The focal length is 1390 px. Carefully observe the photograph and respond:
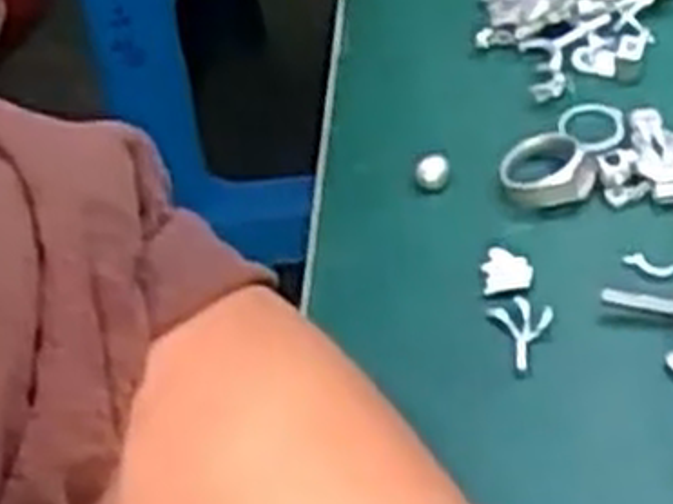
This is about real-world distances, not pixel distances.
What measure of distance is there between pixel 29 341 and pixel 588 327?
161 mm

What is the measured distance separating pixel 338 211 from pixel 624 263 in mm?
88

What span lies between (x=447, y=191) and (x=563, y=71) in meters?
0.059

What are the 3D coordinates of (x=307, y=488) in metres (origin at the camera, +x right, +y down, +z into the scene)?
(-0.005, 0.047, 0.284)

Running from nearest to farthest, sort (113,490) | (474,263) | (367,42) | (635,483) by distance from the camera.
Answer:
(113,490) < (635,483) < (474,263) < (367,42)

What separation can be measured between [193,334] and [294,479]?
42 mm

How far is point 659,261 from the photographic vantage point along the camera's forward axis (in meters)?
0.385

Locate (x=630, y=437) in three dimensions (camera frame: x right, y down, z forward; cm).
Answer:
(7.5, 4.8, 35.3)

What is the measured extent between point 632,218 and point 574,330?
0.142 ft

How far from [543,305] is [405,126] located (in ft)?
0.270

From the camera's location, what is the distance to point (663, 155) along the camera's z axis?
1.319 ft

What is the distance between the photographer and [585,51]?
43.4cm

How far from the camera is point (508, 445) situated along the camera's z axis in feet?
1.182

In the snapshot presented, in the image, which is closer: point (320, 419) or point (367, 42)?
point (320, 419)

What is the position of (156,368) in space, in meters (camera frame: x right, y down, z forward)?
(-0.037, 0.024, 0.302)

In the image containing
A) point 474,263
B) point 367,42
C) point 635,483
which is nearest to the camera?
point 635,483

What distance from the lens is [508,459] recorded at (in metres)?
0.358

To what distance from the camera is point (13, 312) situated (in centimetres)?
27.0

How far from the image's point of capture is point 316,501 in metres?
0.283

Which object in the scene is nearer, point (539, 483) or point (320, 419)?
point (320, 419)

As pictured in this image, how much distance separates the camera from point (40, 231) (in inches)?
11.19

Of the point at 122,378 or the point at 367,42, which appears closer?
the point at 122,378

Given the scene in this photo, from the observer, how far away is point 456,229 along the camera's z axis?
1.321 ft
